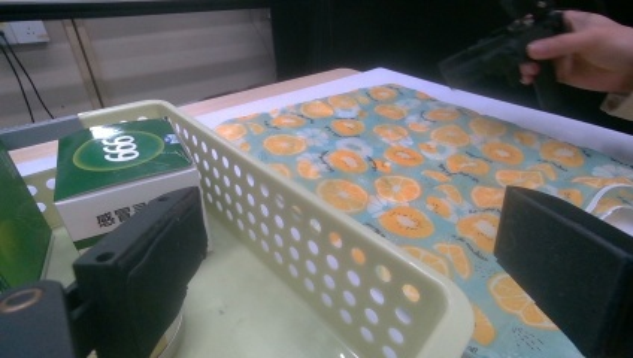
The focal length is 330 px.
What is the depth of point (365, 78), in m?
0.630
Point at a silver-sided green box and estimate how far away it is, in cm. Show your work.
Position in the image: (124, 160)
Edges: (55, 204), (174, 136)
Apparent size = √((174 - 55)² + (204 - 136)²) = 137 px
Physical size ≈ 8.5 cm
Depth = focal length · physical size / apparent size = 330 · 8.5 / 137 = 20.5 cm
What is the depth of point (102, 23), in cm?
125.8
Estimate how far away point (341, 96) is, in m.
0.529
